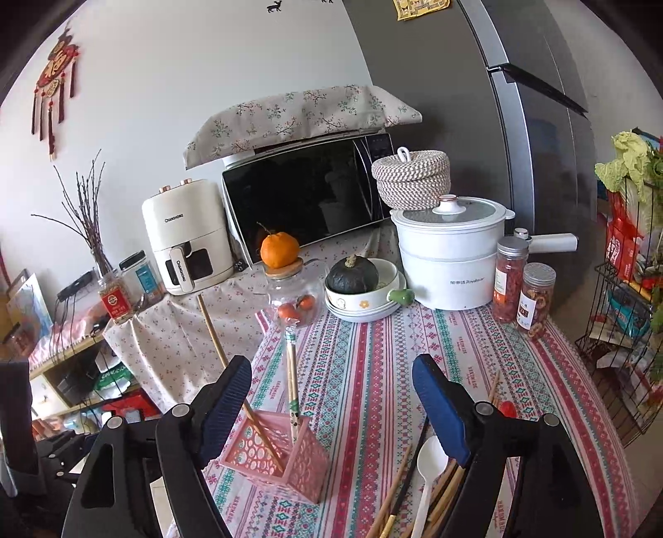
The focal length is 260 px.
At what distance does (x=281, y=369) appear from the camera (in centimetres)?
43.2

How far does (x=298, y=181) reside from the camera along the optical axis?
562 mm

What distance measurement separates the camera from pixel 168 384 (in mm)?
594

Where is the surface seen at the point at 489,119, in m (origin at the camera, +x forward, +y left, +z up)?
(0.430, -0.380, 0.419)

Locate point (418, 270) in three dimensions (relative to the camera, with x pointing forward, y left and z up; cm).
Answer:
(44.8, -15.6, 3.9)

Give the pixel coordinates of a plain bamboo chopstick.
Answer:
[211, 331]

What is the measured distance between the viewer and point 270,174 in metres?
0.529

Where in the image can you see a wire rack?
[622, 352]

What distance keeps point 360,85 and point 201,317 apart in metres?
0.752

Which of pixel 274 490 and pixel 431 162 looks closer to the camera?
pixel 274 490

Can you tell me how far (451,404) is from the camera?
7.4cm

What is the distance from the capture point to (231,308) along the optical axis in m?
0.657

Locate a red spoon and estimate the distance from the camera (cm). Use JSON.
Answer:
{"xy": [508, 408], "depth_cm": 24.8}

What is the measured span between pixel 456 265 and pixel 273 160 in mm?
444

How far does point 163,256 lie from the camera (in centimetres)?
56.3

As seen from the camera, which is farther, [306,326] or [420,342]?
[306,326]

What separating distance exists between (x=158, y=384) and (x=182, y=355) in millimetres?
130

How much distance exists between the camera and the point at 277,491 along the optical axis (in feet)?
0.678

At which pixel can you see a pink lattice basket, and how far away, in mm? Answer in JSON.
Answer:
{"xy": [278, 455], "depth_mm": 265}

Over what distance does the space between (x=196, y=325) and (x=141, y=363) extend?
0.238 metres

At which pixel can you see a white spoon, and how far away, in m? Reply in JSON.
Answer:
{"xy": [429, 464], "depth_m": 0.223}

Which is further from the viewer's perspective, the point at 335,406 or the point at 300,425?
the point at 335,406
